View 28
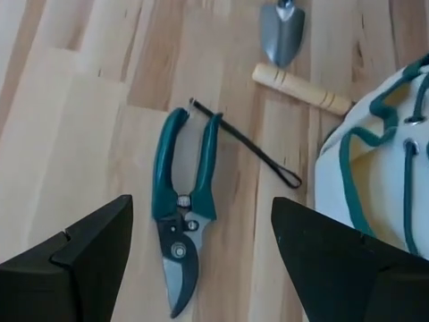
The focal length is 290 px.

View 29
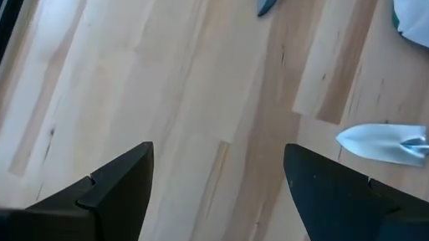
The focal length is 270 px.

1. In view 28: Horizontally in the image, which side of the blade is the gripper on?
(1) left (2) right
(1)
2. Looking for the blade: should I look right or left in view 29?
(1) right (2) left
(1)
